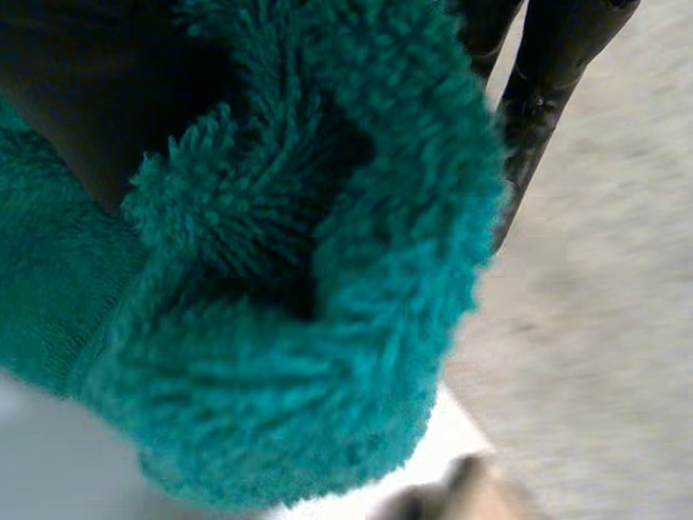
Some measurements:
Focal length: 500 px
camera depth of point (54, 457) (centimetres) ... 14.8
estimated 3D distance, point (41, 443) to point (460, 455) (centimetres) ... 34.0
how much farther point (460, 455) is than point (41, 443) (centimetres) ... 26.6
point (567, 141) range from camera (centimetres) ... 48.7
point (503, 372) distance to camera (centimetres) ... 51.7
viewer distance to point (573, 312) (centimetres) ... 49.2
